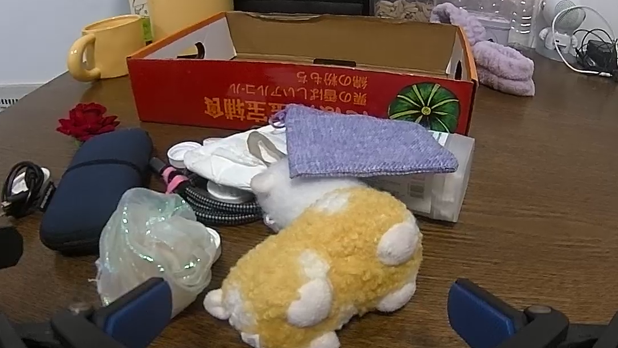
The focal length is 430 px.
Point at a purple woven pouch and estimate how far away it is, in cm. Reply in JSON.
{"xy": [327, 144], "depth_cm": 26.6}
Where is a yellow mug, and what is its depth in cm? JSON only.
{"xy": [105, 41], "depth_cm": 53.7}
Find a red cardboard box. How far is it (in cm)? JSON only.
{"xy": [232, 69], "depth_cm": 36.6}
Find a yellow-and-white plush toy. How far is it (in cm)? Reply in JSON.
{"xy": [343, 255], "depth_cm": 18.9}
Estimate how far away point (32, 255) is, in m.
0.256
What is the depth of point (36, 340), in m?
0.075
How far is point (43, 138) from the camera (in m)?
0.416
